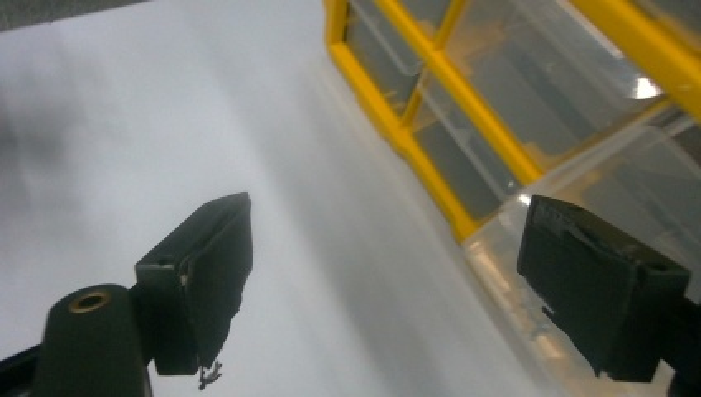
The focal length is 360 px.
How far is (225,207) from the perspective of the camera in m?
0.085

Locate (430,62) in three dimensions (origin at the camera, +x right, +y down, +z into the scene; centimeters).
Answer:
(5.9, -9.9, 26.2)

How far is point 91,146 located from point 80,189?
1.71 inches

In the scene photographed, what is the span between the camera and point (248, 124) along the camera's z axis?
0.354 m

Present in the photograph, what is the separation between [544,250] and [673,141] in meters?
0.113

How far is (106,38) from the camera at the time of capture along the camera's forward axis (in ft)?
1.230

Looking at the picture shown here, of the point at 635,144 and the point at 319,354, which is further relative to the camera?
the point at 319,354

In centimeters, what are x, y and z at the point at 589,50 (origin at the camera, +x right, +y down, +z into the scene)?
(10.9, -6.7, 16.3)

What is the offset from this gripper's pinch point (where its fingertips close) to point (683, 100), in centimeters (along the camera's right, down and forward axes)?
(12.2, -4.5, 2.8)

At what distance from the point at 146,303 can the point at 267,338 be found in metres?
0.233

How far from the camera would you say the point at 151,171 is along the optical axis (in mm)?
321

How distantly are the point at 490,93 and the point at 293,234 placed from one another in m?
0.190

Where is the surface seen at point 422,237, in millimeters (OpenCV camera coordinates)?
(66, 36, 328)

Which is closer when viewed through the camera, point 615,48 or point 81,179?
point 615,48

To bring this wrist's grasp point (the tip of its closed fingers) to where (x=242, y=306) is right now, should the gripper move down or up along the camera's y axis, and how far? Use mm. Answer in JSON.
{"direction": "down", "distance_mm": 80}

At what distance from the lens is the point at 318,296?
0.968 ft

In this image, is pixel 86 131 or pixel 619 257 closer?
pixel 619 257

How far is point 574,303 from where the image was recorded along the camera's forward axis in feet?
0.251

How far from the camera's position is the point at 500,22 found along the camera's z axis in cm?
20.5

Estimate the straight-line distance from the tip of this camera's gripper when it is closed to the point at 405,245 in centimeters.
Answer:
21.8

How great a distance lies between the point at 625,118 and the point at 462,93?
0.344ft

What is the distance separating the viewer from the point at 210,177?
0.326 meters

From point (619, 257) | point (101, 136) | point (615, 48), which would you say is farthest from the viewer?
point (101, 136)

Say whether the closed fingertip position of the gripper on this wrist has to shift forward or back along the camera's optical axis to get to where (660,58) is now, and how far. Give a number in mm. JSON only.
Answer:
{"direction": "forward", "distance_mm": 29}

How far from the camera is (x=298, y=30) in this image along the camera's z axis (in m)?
0.414

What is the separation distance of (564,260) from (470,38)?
0.191 metres

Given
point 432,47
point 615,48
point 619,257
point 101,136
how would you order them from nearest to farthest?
point 619,257
point 615,48
point 432,47
point 101,136
